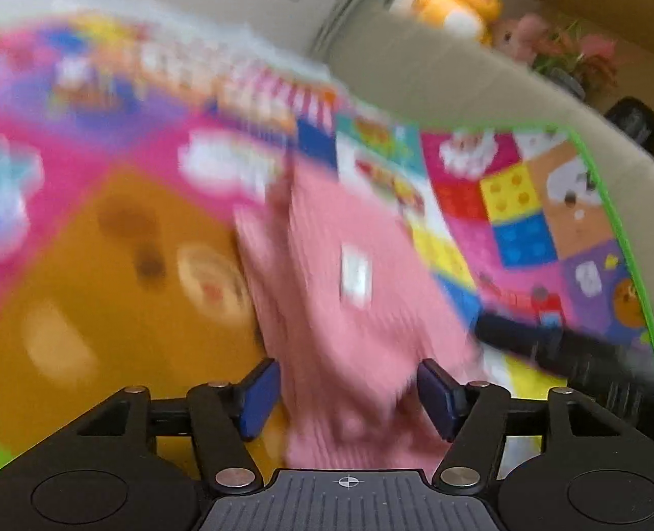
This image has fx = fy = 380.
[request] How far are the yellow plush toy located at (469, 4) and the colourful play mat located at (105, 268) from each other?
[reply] I'd say 139.2cm.
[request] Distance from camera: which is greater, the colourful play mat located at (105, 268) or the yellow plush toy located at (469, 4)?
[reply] It would be the yellow plush toy.
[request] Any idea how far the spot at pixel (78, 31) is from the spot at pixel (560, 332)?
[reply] Around 69.5cm.
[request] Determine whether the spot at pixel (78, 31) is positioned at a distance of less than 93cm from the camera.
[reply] yep
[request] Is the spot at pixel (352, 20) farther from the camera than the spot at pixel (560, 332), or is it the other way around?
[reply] The spot at pixel (352, 20) sits farther back.
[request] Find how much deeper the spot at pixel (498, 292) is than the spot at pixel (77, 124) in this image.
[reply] The spot at pixel (498, 292) is 24.1cm farther back.
